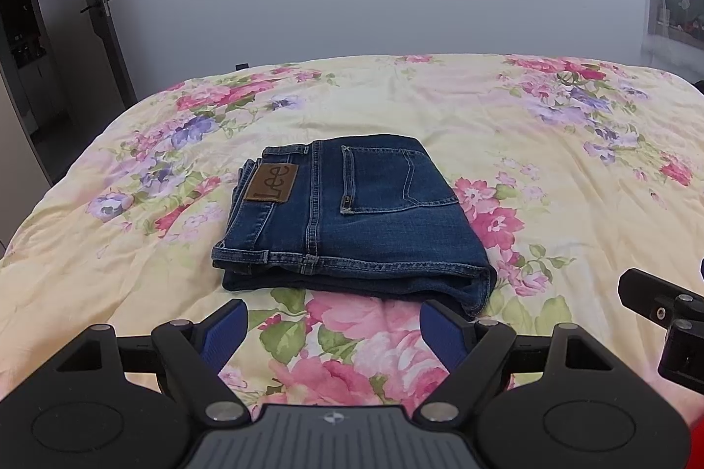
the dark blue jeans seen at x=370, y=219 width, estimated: 271 mm
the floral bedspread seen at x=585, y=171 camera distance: 450 mm
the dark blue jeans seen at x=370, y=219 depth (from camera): 363 mm
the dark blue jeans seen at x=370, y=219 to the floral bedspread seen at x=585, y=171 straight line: 360 mm
